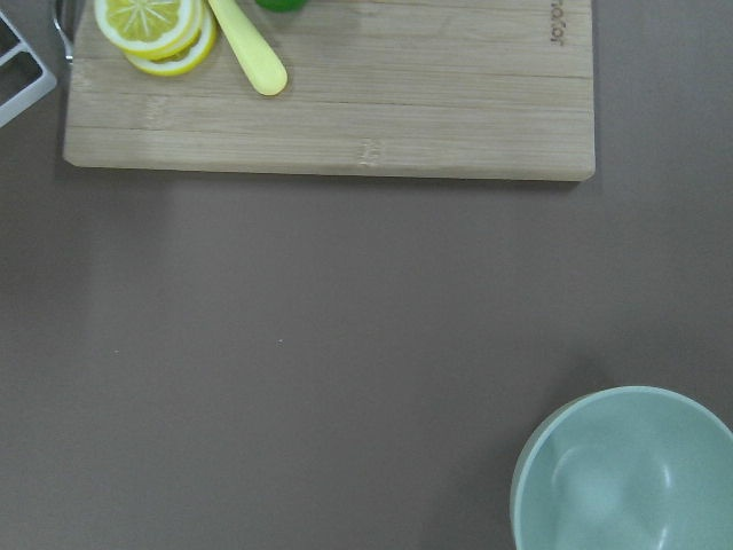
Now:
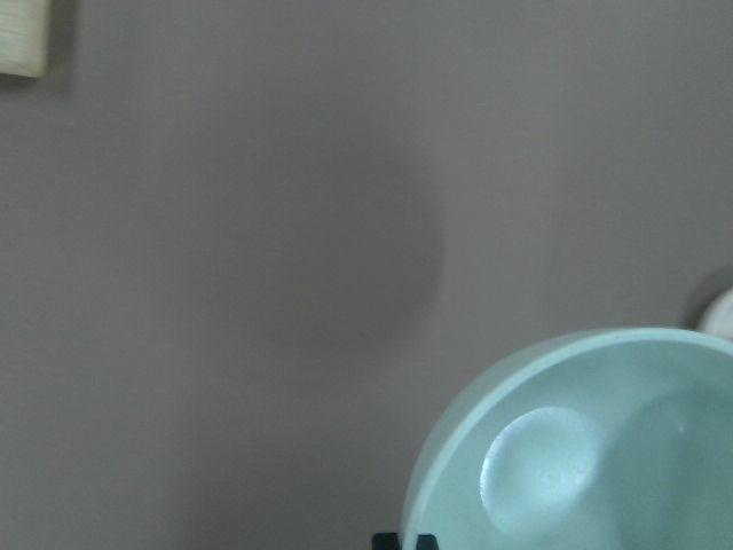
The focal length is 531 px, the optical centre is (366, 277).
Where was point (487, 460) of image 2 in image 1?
out of view
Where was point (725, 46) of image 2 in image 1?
out of view
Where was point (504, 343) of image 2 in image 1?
out of view
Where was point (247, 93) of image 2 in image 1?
[701, 182]
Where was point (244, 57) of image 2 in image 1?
[696, 159]
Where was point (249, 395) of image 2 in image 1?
[723, 403]
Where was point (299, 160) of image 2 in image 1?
out of view
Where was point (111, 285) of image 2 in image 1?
[623, 320]
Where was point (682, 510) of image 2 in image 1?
out of view
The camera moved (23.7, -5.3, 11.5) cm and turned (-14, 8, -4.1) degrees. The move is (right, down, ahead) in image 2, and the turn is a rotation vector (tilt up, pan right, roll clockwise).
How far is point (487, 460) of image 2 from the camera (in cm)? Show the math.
Match in image 1: out of view, so can't triangulate
Depth ≈ 20.4 cm
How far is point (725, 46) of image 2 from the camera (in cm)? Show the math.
Match in image 1: out of view, so can't triangulate
Depth ≈ 29.0 cm
